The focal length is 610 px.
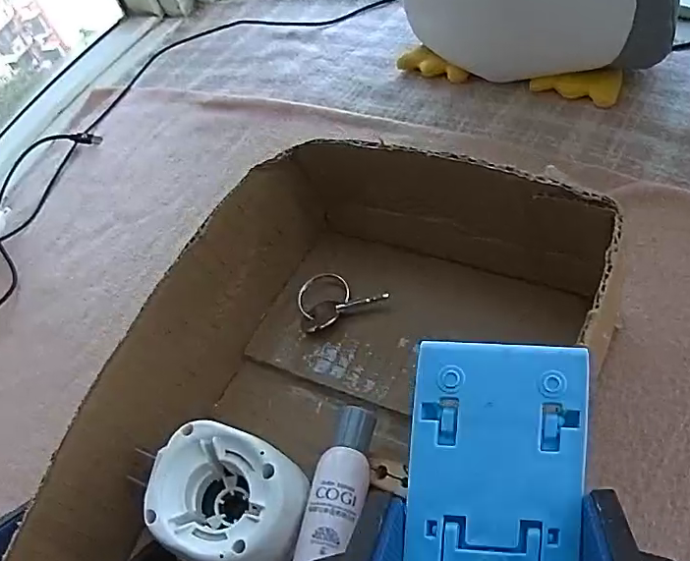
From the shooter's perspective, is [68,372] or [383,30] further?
[383,30]

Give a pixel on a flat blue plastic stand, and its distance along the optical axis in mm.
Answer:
[492,515], 104 mm

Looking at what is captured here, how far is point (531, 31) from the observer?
1.047ft

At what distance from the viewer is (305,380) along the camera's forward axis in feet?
0.884

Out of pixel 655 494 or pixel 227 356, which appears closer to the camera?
pixel 655 494

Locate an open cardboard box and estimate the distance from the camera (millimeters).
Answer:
[610,259], 181 millimeters

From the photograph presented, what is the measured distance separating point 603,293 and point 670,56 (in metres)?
0.257

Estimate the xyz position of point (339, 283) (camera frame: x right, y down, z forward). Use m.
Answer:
(-0.003, 0.001, 0.294)

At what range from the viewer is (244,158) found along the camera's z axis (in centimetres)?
39.8

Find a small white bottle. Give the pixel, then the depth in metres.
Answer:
(330, 505), 0.196 metres

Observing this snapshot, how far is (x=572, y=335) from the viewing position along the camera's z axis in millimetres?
233

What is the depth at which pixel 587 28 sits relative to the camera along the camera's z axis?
0.303 m

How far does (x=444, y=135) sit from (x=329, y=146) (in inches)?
4.05

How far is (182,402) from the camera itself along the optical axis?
0.268 meters

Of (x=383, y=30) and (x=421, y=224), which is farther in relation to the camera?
(x=383, y=30)

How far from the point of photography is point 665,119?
30.3 centimetres

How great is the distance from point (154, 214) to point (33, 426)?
158 millimetres

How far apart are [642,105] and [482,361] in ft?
0.891

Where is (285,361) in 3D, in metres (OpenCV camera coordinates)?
(-0.028, 0.036, 0.277)

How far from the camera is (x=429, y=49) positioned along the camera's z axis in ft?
1.295
